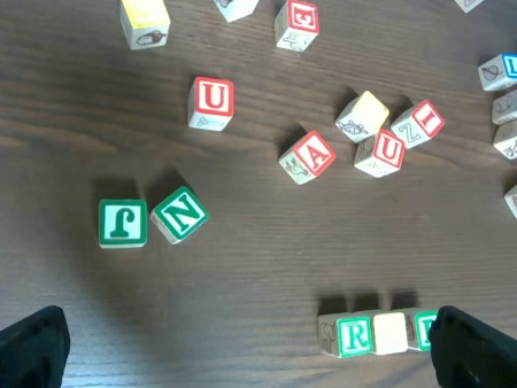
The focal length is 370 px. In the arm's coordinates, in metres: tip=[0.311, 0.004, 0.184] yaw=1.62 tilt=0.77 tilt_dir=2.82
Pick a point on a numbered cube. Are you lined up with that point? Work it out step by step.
Numbered cube: pixel (295, 22)
Where the gripper would land if lowered vertically: (158, 303)
Gap right in the picture ≈ 0.098 m
Gap up in the picture ≈ 0.237 m
Picture right, in the arm's axes = (cos(yaw), sin(yaw)) = (cos(1.62), sin(1.62)) = (-0.049, 0.999)
Picture up, in the arm's axes = (-sin(yaw), cos(yaw)) = (-0.999, -0.049)
Move = gap right · picture right + gap up · picture up = 0.098 · (-0.049, 0.999) + 0.237 · (-0.999, -0.049) = (-0.242, 0.086) m
Target = tip + move = (0.311, 0.004) + (-0.242, 0.086) = (0.069, 0.090) m
Length of the move = √((-0.242)² + 0.086²) = 0.257 m
Lined up (within 0.02 m)? 0.257 ≥ 0.02, so no
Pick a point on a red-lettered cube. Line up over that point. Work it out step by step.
Red-lettered cube: pixel (308, 157)
Where the gripper would land if lowered vertically: (158, 303)
Gap right in the picture ≈ 0.108 m
Gap up in the picture ≈ 0.115 m
Picture right, in the arm's axes = (cos(yaw), sin(yaw)) = (cos(1.62), sin(1.62)) = (-0.049, 0.999)
Picture up, in the arm's axes = (-sin(yaw), cos(yaw)) = (-0.999, -0.049)
Move = gap right · picture right + gap up · picture up = 0.108 · (-0.049, 0.999) + 0.115 · (-0.999, -0.049) = (-0.120, 0.102) m
Target = tip + move = (0.311, 0.004) + (-0.120, 0.102) = (0.191, 0.106) m
Length of the move = √((-0.120)² + 0.102²) = 0.157 m
Lined up already (within 0.02 m)? 0.157 ≥ 0.02, so no
